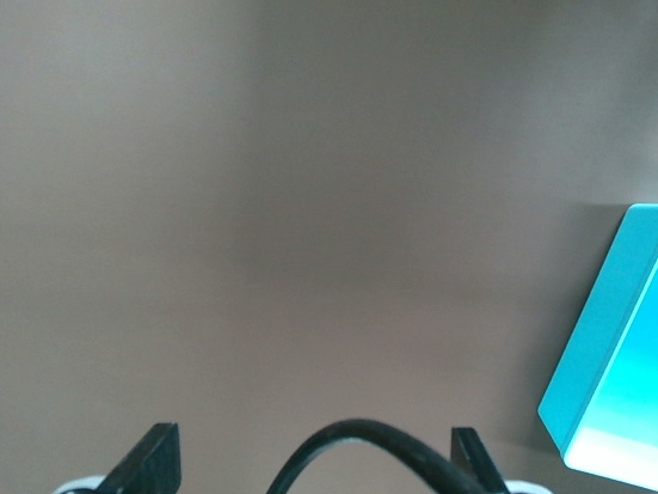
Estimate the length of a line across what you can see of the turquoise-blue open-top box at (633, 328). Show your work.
Physical size ≈ 32.2 cm
Edge pixels: (633, 205), (633, 483)
Size in pixels = 483 - 205 = 278 px
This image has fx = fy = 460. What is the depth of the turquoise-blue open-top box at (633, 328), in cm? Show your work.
Distance from the camera = focal length × physical size / size in pixels = 460 × 32.2 / 278 = 53.3 cm
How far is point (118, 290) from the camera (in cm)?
53.8
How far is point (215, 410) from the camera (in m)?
0.576
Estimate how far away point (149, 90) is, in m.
0.488
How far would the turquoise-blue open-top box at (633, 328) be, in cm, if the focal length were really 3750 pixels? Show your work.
Distance from the camera = focal length × physical size / size in pixels = 3750 × 32.2 / 278 = 434.4 cm
